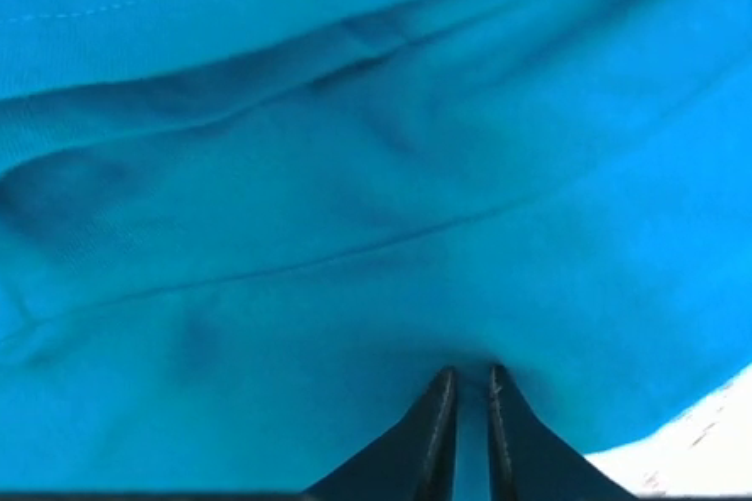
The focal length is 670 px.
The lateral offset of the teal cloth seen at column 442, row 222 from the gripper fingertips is 0.6 centimeters left.
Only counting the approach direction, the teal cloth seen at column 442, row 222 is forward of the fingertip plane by 1.8 centimeters.
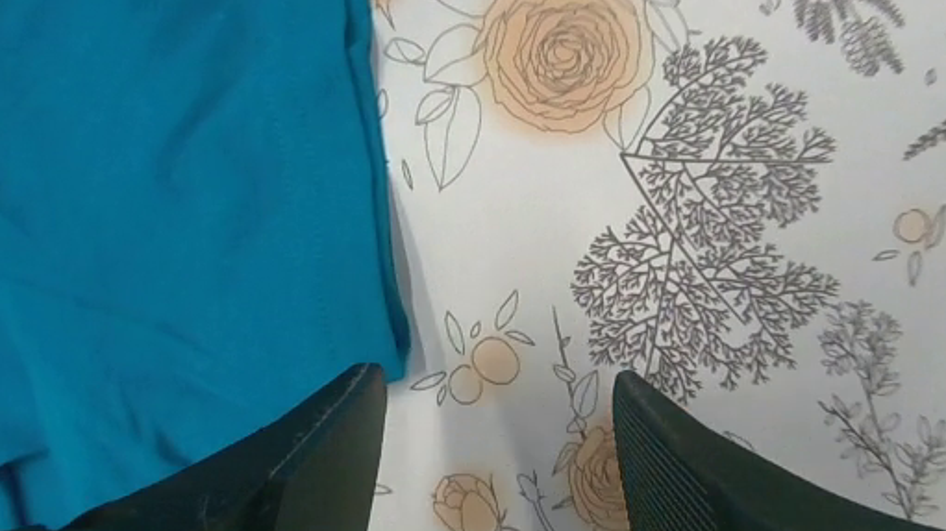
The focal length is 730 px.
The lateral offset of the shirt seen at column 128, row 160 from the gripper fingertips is 10.1 centimeters left.
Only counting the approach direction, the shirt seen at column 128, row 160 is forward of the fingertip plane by 7.2 centimeters.
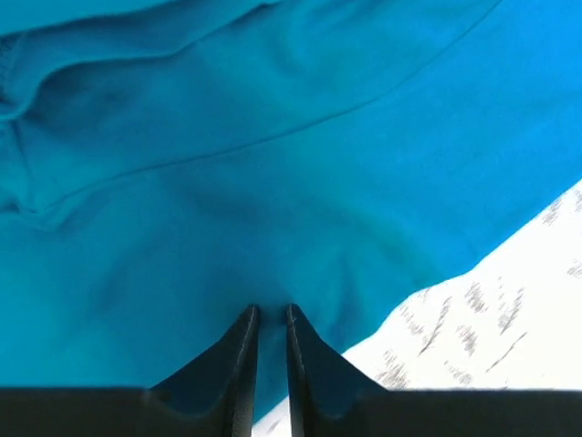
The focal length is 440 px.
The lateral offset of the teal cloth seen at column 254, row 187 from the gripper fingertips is 0.5 centimeters left.
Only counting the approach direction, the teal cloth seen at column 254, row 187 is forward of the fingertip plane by 2.3 centimeters.
